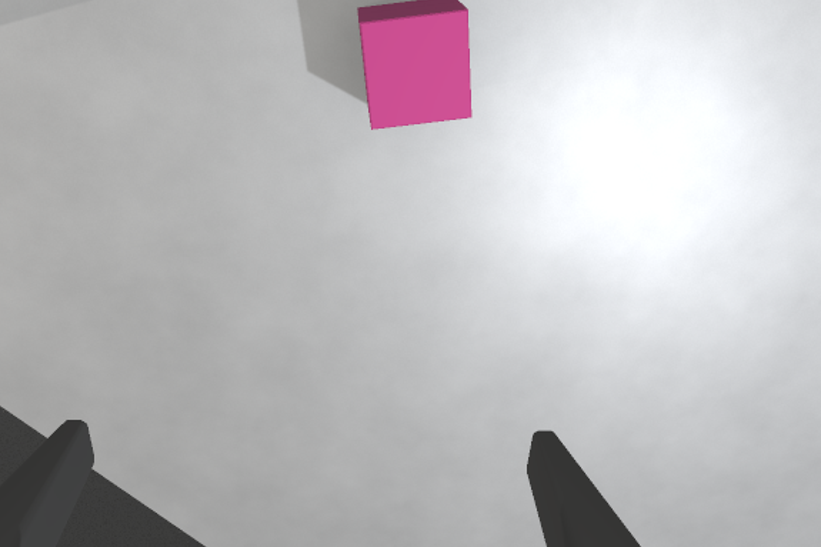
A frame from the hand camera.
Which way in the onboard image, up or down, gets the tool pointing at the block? Up
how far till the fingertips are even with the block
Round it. 20 centimetres
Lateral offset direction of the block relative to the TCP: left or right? Right
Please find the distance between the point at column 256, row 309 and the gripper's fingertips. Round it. 26 centimetres
